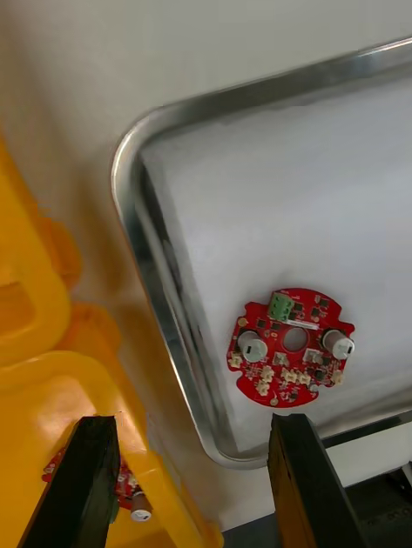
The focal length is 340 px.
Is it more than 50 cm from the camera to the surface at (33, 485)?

nope

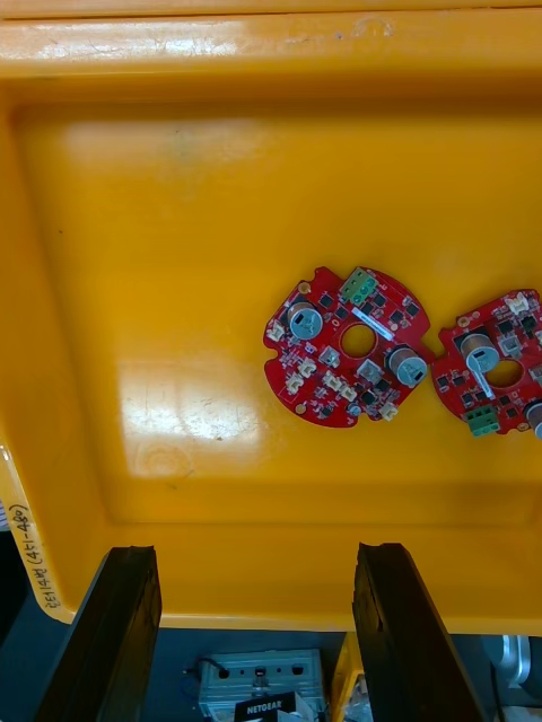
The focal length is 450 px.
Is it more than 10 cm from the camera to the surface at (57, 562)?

yep

